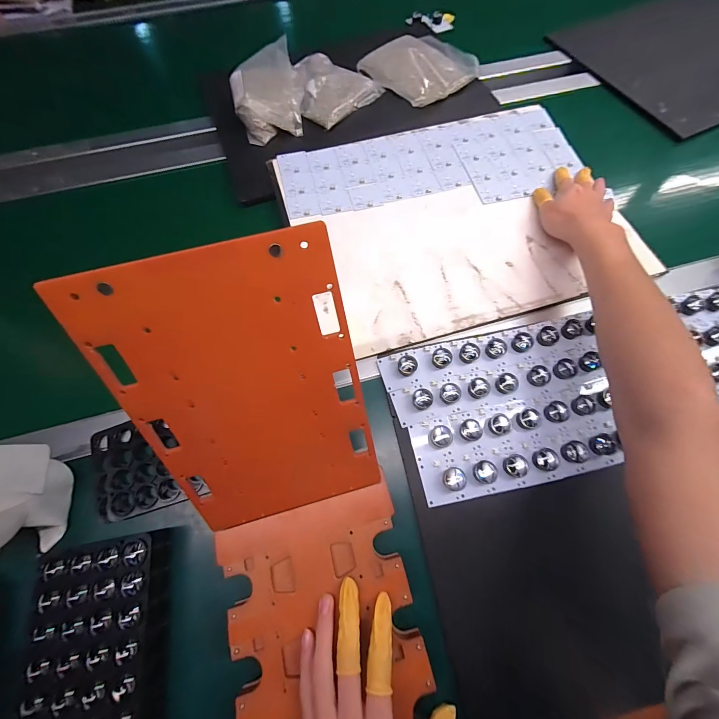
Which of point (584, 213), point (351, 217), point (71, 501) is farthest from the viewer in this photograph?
point (351, 217)

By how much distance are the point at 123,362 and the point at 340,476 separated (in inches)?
7.44

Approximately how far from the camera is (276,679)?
25.6cm

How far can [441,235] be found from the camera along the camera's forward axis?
451 millimetres

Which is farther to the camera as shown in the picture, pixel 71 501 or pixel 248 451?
pixel 71 501

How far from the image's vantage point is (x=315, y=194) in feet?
1.558

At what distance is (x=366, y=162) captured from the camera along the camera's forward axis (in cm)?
49.6

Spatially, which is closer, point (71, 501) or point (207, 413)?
point (207, 413)

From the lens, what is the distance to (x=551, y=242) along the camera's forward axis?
43.7 cm

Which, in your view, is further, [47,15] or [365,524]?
[47,15]

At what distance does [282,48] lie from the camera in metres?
0.542

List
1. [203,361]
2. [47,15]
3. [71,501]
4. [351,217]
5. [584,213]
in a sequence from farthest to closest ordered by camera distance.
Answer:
1. [47,15]
2. [351,217]
3. [584,213]
4. [71,501]
5. [203,361]

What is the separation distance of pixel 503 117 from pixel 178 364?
642 millimetres

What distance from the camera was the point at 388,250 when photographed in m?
0.443

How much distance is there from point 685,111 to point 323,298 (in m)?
0.714

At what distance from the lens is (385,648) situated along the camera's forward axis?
0.243 m

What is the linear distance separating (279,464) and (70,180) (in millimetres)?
668

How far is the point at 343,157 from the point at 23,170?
1.836 feet

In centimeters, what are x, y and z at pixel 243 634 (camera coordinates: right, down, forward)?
(-9.9, 23.5, 26.7)

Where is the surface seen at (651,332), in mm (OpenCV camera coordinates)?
(240, -22, 256)

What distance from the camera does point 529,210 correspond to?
0.460 metres

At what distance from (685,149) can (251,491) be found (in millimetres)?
1323

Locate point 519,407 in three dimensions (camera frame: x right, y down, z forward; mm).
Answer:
(184, 55, 358)
